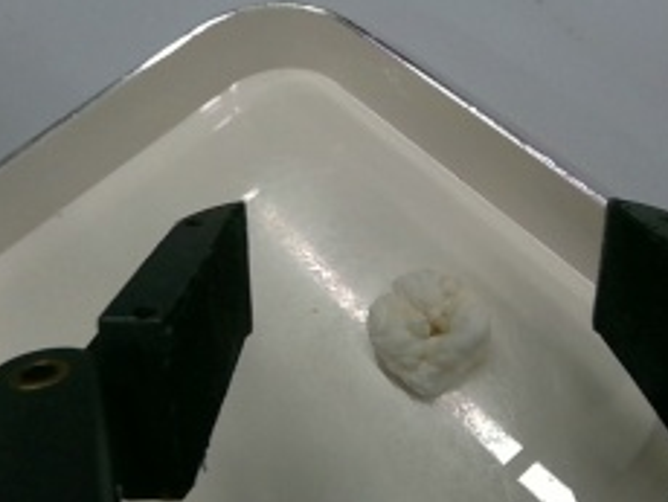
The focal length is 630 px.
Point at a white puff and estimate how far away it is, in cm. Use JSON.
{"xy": [428, 320], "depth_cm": 12.1}
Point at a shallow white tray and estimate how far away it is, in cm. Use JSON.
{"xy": [274, 114], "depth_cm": 17.0}
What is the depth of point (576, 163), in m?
0.150
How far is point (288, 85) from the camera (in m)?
0.175
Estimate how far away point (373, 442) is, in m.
0.121
